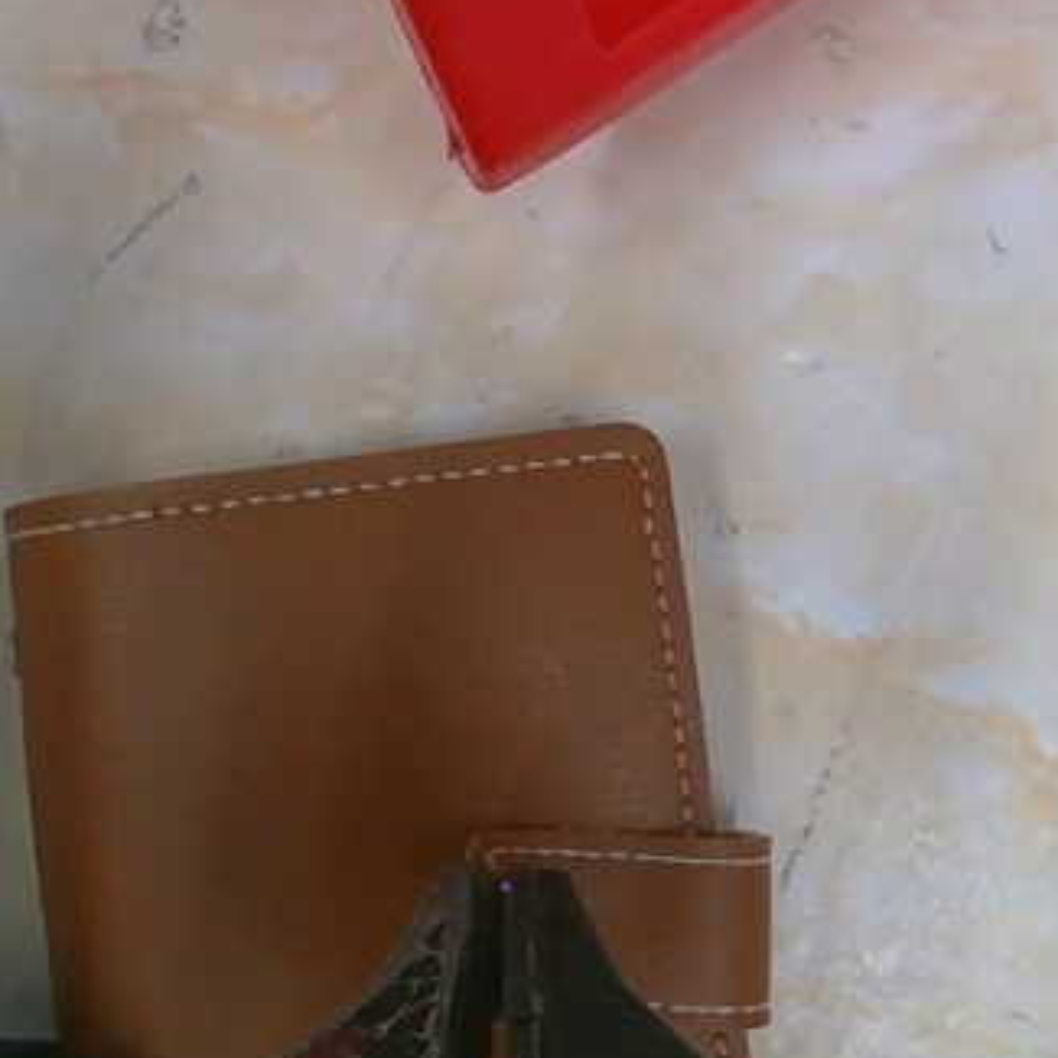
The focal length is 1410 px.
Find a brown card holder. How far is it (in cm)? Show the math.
Location: (356, 665)
Endpoints: (35, 816), (703, 755)
Span in the image = √((703 − 35)² + (816 − 755)²) = 671 px
Real span ≈ 7.8 cm
Depth = focal length × real span / span in the image = 1410 × 7.8 / 671 = 16.4 cm
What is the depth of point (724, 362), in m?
0.17
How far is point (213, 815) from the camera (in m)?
0.16
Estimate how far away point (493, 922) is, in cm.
12.8
